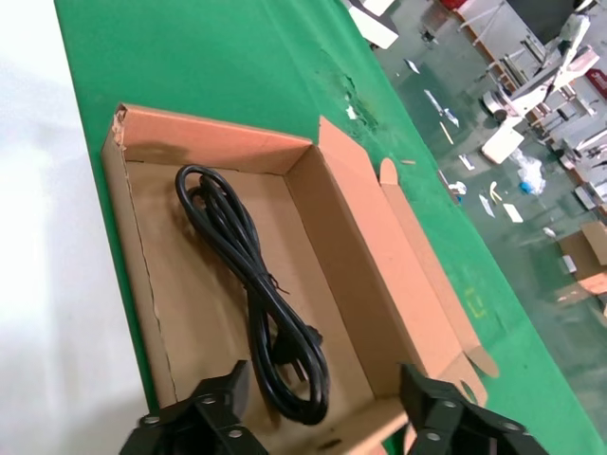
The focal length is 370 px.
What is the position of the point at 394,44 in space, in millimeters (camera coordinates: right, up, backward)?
(886, 1862, -3694)

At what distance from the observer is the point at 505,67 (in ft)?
20.049

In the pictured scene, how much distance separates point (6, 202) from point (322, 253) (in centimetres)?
23.8

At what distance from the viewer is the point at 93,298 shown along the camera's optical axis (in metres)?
0.210

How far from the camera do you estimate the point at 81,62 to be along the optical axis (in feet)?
0.954

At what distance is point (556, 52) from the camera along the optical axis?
457.5 centimetres

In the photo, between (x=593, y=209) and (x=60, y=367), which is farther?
(x=593, y=209)

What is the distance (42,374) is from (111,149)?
13.7cm

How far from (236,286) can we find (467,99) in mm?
4959

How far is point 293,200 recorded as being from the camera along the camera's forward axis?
1.232ft

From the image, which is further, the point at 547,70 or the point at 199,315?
the point at 547,70

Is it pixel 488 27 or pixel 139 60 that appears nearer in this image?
pixel 139 60

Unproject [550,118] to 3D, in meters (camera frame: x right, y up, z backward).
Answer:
(4.182, 1.914, -6.274)

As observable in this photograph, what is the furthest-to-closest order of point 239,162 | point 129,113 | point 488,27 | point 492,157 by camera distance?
point 488,27 > point 492,157 > point 239,162 > point 129,113

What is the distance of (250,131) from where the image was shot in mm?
309

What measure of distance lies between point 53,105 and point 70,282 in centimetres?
13.2

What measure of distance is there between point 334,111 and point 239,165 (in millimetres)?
248

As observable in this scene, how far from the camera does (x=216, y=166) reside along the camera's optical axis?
32.5 centimetres

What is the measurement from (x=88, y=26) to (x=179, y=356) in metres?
0.289

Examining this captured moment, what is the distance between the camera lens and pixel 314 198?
0.359 meters

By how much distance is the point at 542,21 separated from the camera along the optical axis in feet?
19.285

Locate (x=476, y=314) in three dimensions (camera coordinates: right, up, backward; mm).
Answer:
(229, -113, -495)

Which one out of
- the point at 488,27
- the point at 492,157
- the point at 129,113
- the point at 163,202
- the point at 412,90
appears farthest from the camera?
the point at 488,27
